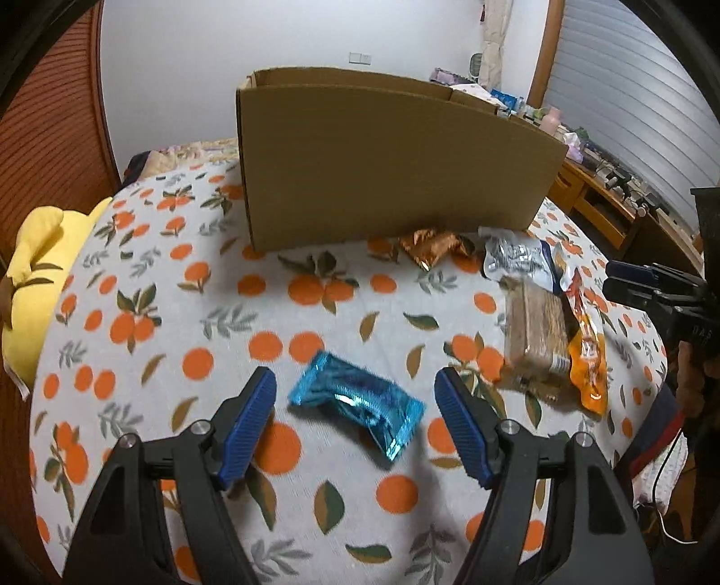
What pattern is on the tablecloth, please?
It has a print of orange fruits and leaves on a pale background.
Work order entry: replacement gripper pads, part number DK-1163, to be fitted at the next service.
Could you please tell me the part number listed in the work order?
DK-1163
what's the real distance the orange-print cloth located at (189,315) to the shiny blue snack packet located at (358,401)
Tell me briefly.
Close to 12.1 cm.
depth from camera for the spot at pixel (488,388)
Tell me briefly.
Depth: 15.1 cm.
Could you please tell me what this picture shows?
A two-jawed gripper is reaching toward a small, shiny wrapped item on a patterned table, with a cardboard box and other packets behind it.
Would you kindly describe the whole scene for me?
The view looks across a cloth-covered table in a room, with black gripper jaws in the foreground and several small wrapped items lying on the cloth. A brown cardboard box stands at the back of the table, and a yellow plush-looking object sits off to the left. Behind them are a pale wall, a window covering on the right and a cluttered wooden desk.
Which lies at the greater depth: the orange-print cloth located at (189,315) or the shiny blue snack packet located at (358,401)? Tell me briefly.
I think the orange-print cloth.
